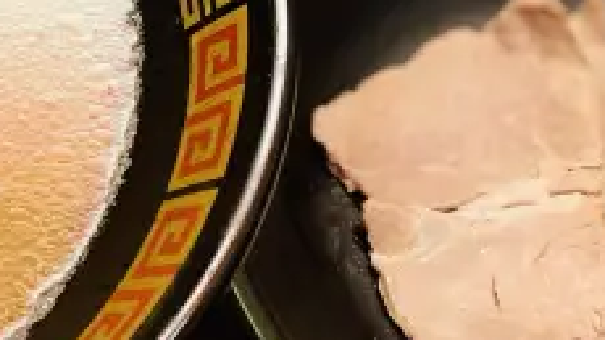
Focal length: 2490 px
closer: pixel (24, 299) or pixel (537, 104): Pixel (24, 299).
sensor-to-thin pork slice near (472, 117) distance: 45.2 cm.
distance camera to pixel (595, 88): 45.4 cm.
